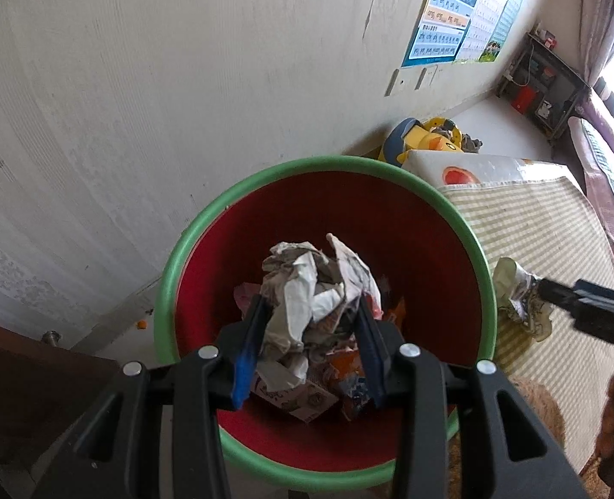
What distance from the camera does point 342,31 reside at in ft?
1.090

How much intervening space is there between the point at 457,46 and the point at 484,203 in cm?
78.9

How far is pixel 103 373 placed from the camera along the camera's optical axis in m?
0.400

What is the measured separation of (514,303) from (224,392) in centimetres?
23.5

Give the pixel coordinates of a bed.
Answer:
[612,179]

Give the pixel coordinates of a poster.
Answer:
(453,22)

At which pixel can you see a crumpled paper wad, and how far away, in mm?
[312, 291], 103 mm

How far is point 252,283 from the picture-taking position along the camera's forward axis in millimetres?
277

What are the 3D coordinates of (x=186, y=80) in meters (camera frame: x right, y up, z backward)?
(-0.151, 0.207, -0.252)

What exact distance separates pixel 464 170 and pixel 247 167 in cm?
37.3

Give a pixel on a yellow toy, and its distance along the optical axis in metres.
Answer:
(428, 137), 0.700 metres

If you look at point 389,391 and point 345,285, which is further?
point 345,285

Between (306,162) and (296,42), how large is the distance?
0.844ft

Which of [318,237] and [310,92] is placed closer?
[318,237]

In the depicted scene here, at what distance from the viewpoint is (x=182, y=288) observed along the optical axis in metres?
0.160

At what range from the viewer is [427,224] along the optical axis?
8.33 inches

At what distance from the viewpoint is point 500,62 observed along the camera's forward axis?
1.065 metres

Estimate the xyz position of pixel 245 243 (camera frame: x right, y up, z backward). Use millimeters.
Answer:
(-56, 5, -237)

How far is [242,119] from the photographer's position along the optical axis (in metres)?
0.373

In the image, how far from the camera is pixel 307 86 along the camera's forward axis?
1.329 ft

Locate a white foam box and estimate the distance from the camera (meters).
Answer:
[475,171], 0.282 meters

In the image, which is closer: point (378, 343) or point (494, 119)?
point (378, 343)
